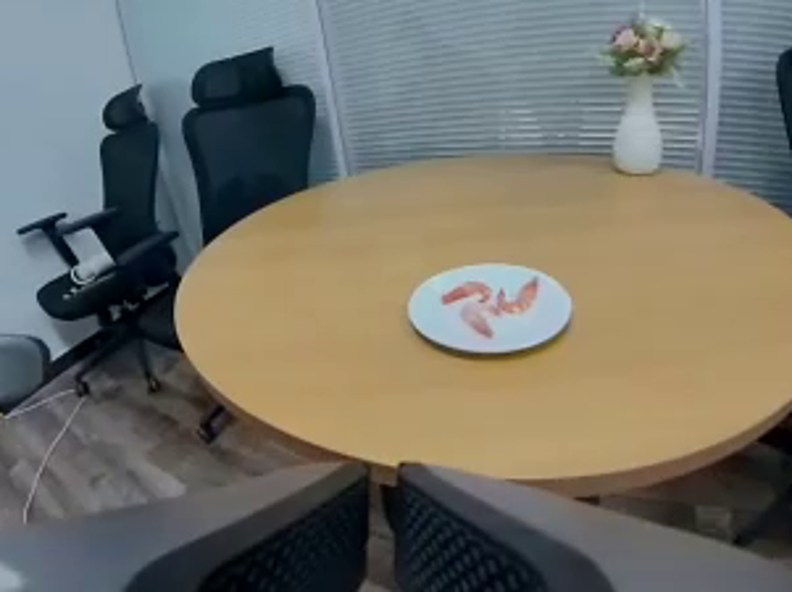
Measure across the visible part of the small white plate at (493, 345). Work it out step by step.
Actual size ~ 15.1 cm
Edges: (409, 309), (572, 309)
Size in pixels = 572 - 409 = 163 px
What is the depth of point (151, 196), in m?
1.479
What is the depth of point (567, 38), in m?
0.851
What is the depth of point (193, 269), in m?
0.577
